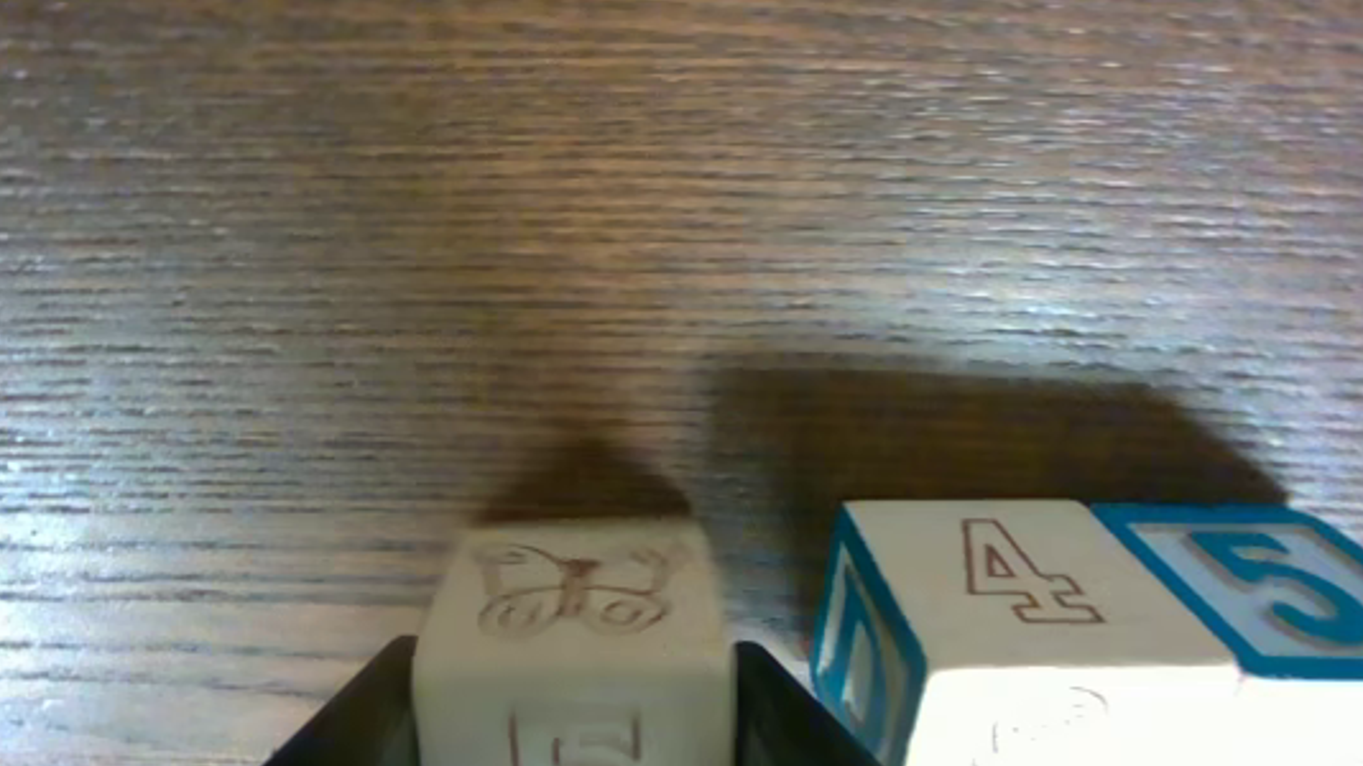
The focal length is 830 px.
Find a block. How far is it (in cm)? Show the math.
Pixel: (575, 685)
Edges: (414, 680), (733, 680)
Size in the image = 733 - 414 = 319 px
Actual size ≈ 3.0 cm
Depth = focal length * actual size / size in the image = 830 * 3.0 / 319 = 7.8 cm
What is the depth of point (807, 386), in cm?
9.9
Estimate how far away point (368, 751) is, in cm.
6.9
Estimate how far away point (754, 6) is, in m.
0.081
